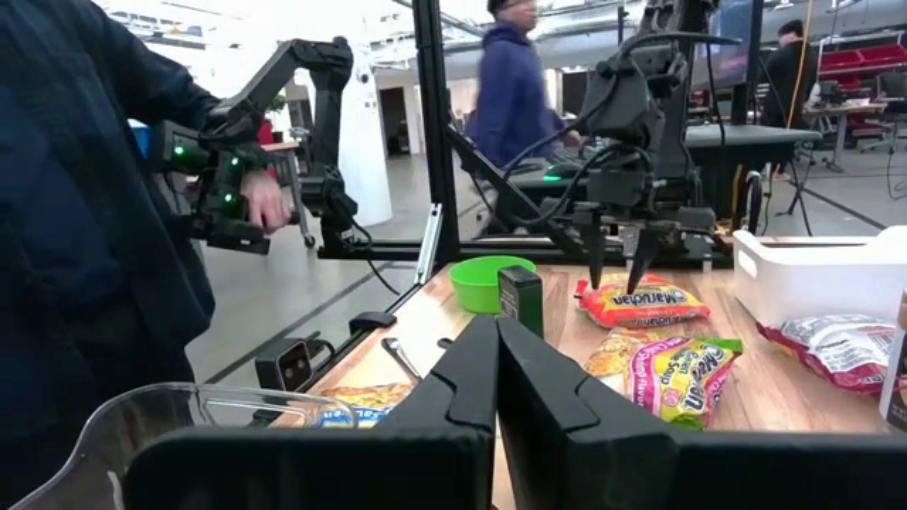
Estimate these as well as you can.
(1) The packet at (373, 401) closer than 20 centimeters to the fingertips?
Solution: nope
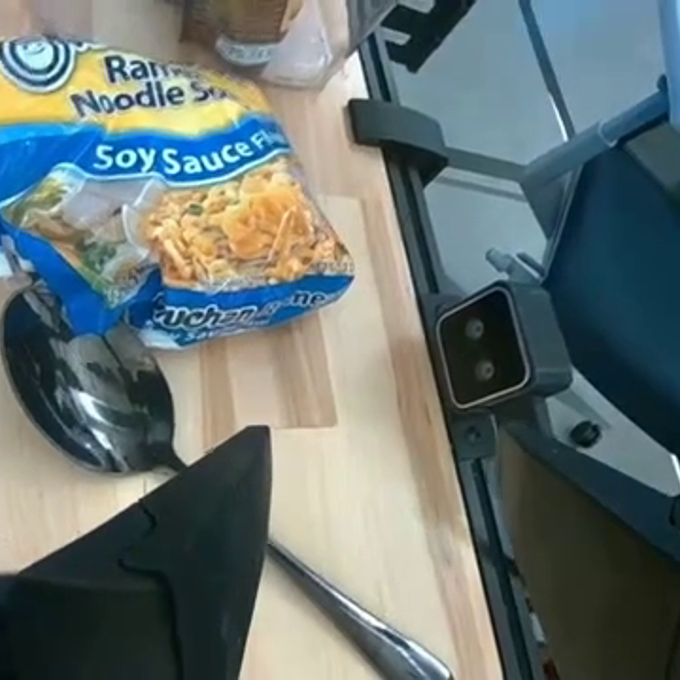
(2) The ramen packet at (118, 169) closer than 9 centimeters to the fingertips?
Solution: nope
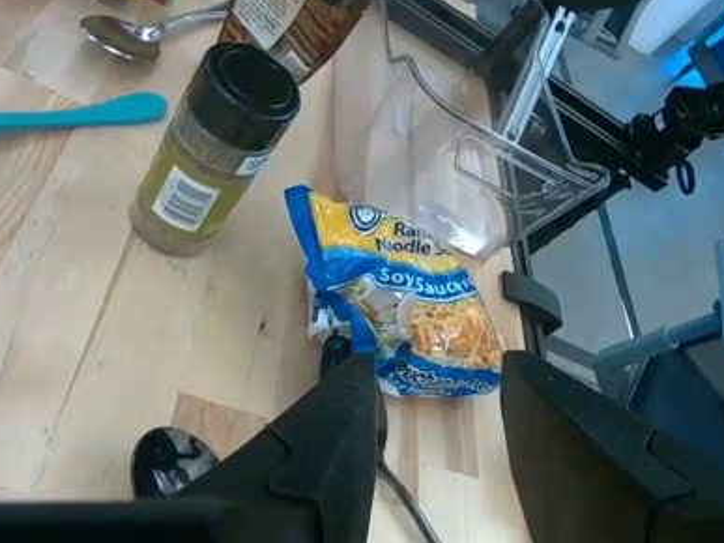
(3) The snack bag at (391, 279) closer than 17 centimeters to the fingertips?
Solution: nope
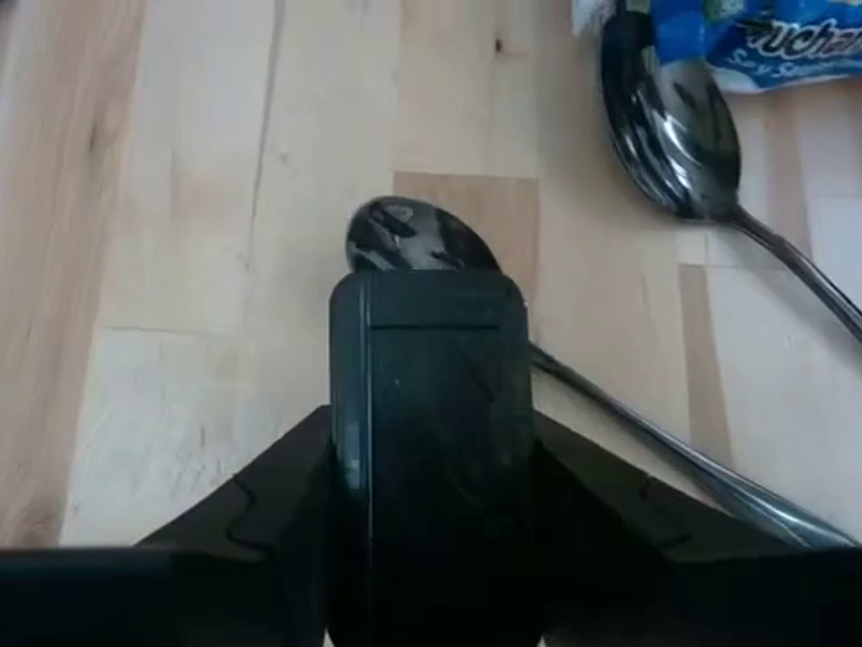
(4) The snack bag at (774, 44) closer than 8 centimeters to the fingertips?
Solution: nope
